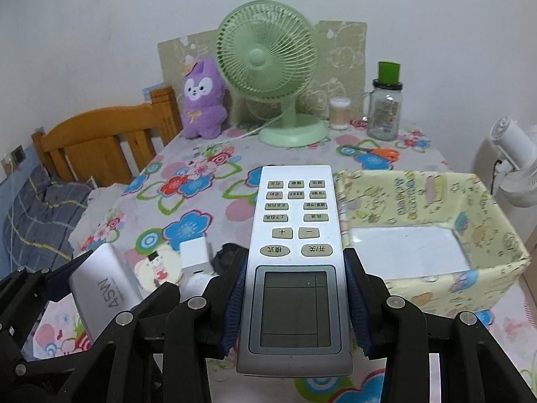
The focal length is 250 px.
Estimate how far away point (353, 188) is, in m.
0.291
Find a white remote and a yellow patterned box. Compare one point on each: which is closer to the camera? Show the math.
White remote: at (294, 312), depth ≈ 8.9 cm
Yellow patterned box: at (456, 202), depth ≈ 29.0 cm
Depths: 8.9 < 29.0
Answer: white remote
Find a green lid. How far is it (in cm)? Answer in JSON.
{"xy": [389, 70], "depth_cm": 47.1}
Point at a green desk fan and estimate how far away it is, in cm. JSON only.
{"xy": [267, 52], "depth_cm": 39.5}
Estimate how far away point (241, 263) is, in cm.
10.4
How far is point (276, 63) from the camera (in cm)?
41.0
